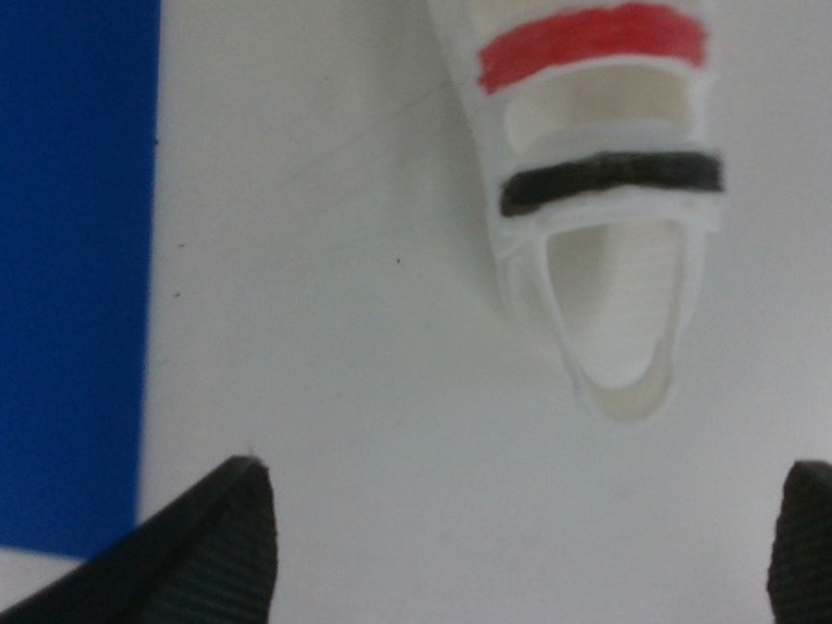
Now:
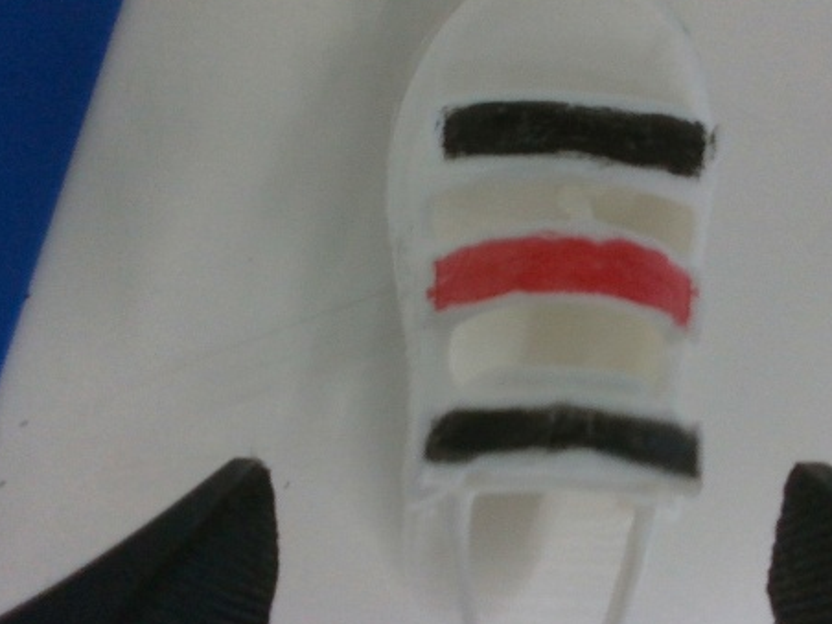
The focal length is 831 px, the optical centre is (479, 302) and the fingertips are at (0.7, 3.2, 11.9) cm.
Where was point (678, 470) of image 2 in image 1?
[707, 188]
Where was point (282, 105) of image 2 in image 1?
out of view
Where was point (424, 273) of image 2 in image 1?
[472, 64]
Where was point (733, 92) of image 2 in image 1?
out of view
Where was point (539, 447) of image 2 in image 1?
[590, 190]
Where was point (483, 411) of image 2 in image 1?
[540, 169]
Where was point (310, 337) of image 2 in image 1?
[390, 136]
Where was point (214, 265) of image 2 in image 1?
[300, 88]
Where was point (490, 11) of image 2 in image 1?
out of view
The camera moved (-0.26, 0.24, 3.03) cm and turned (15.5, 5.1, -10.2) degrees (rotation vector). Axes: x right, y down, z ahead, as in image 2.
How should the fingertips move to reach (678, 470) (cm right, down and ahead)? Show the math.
Match in image 1: (707, 188)
Lens distortion: small
With the camera's turn undone = (707, 188) rotated by (-15.5, -5.1, 10.2) degrees = (626, 448)
Parallax in x = 626 - 678 = -52 px
Pixels from centre = 626 - 479 = 147 px
Depth = (focal length · move right - pixels from centre · move ahead) / parallax = (831 · (-0.26) - 147 · 3.03) / (-52) = (-216.06 - 445.41) / (-52) = -661.47 / (-52) = 12.7 cm
Right of the camera = (x - centre x) · depth / focal length = (678 - 479) · 12.7 / 831 = 3.0 cm
Down from the camera = (y - centre y) · depth / focal length = (470 - 302) · 12.7 / 831 = 2.6 cm
Offset = (right, down, depth) - fingertips = (3.0, 2.6, 12.7) - (0.7, 3.2, 11.9) = (2.3, -0.6, 0.8) cm
Between the fingers? maybe
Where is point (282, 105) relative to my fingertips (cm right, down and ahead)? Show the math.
Match in image 1: out of view, so can't triangulate
Depth ≈ 14.9 cm
Right of the camera = (x - centre x) · depth / focal length = (282 - 479) · 14.9 / 831 = -3.5 cm
Down from the camera = (y - centre y) · depth / focal length = (105 - 302) · 14.9 / 831 = -3.5 cm
Offset = (right, down, depth) - fingertips = (-3.5, -3.5, 14.9) - (0.7, 3.2, 11.9) = (-4.2, -6.7, 3.0) cm
Between the fingers? no
